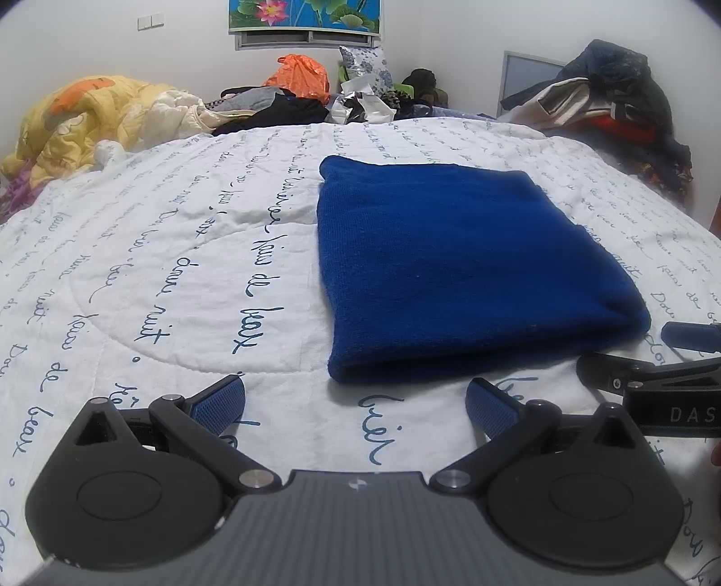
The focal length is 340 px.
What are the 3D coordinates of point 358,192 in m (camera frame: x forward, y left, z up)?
(0.262, -0.003, 0.087)

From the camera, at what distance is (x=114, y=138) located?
0.64 meters

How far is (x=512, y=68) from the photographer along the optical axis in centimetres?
174.8

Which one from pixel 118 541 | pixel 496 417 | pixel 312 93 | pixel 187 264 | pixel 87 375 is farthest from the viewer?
pixel 312 93

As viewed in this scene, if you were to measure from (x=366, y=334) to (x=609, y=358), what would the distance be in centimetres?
12.5

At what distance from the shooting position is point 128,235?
27.5cm

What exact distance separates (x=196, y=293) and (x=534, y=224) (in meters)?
0.26

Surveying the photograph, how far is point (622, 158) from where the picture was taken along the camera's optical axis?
3.769 ft

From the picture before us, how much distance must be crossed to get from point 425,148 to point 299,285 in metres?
0.45

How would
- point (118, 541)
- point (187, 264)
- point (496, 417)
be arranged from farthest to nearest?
point (187, 264) > point (496, 417) > point (118, 541)

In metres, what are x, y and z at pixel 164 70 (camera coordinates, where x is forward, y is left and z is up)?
(1.524, 1.229, 1.485)

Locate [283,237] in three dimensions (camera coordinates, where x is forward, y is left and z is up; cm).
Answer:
(26.4, 5.8, 5.1)

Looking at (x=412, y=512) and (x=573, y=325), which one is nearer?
(x=412, y=512)

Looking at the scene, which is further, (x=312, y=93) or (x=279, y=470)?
(x=312, y=93)

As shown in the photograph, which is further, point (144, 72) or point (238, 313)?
point (144, 72)

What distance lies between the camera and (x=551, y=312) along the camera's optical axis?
0.539ft

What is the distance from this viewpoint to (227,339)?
17.5 centimetres

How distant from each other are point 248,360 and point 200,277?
0.301ft

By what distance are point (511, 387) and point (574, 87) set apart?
1845 mm

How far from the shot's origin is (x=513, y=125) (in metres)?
0.81

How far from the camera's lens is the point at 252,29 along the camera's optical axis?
5.323 feet

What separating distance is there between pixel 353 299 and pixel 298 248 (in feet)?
0.34

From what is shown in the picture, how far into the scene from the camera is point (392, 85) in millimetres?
2239
